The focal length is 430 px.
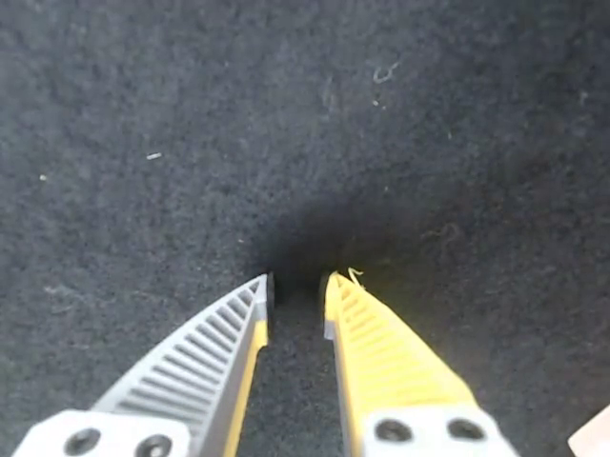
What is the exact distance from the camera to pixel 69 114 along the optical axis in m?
0.100

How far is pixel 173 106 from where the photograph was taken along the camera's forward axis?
99 mm

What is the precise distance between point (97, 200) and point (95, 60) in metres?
0.034

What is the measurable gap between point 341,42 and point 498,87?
0.036 meters

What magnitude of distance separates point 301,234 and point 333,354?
4.2cm

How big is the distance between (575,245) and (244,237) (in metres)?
0.087

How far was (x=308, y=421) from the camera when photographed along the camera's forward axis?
0.146 m

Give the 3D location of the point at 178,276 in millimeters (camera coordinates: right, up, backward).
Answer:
(-32, -15, -119)

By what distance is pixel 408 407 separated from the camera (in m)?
0.077

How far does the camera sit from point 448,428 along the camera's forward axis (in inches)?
2.89

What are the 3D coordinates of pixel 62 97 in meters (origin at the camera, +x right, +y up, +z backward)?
(-0.052, 0.028, -0.098)

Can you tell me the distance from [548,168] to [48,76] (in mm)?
118

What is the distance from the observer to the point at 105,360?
5.21 inches

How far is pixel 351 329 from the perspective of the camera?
0.100 meters

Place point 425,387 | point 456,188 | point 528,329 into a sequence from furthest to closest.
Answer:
point 528,329
point 456,188
point 425,387

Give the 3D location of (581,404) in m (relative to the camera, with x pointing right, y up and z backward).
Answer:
(0.094, -0.059, -0.142)

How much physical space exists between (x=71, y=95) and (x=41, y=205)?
0.099 feet

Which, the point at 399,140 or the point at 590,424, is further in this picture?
the point at 590,424

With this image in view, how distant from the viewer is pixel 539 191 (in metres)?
0.108

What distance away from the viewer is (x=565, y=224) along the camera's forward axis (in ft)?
0.367

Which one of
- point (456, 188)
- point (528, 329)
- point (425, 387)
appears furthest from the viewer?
point (528, 329)

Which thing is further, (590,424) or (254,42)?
(590,424)

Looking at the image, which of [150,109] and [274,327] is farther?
[274,327]
